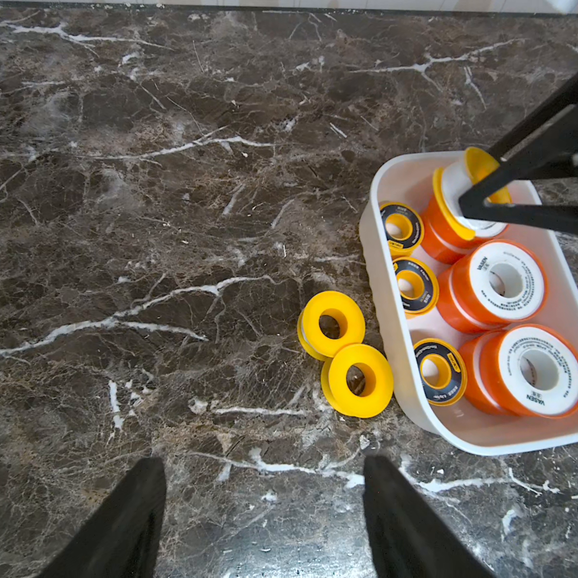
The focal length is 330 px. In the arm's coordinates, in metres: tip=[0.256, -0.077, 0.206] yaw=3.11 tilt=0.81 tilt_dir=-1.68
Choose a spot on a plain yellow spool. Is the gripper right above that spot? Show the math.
Plain yellow spool: pixel (360, 406)
Going straight down, the gripper lands at: (243, 431)
Error right in the picture ≈ 0.096 m
Error up in the picture ≈ 0.020 m
Picture right, in the arm's axes = (cos(yaw), sin(yaw)) = (cos(3.11), sin(3.11)) = (-1.000, 0.032)
Picture up, in the arm's axes = (-sin(yaw), cos(yaw)) = (-0.032, -1.000)
Move = error right * picture right + error up * picture up = 0.096 * (-1.000, 0.032) + 0.020 * (-0.032, -1.000) = (-0.097, -0.017) m
Target = tip + move = (0.256, -0.077) + (-0.097, -0.017) = (0.159, -0.094) m
Distance to move = sqrt((-0.097)^2 + (-0.017)^2) = 0.098 m
Lined up (within 0.02 m)? 0.098 >= 0.02, so no
